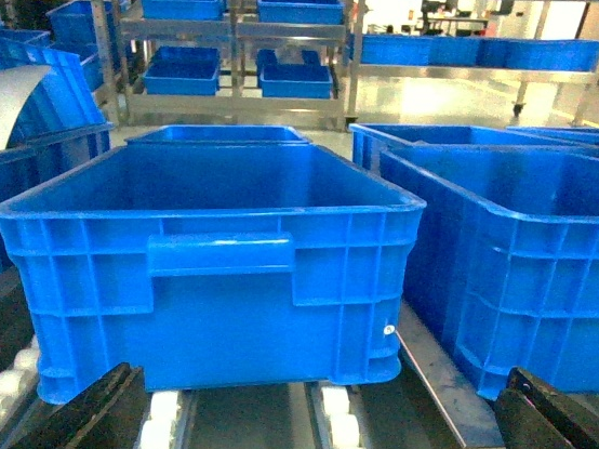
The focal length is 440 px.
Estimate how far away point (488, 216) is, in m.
0.337
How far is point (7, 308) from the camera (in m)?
0.490
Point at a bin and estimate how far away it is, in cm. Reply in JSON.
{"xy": [205, 284], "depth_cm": 32.6}
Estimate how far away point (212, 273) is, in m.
0.305
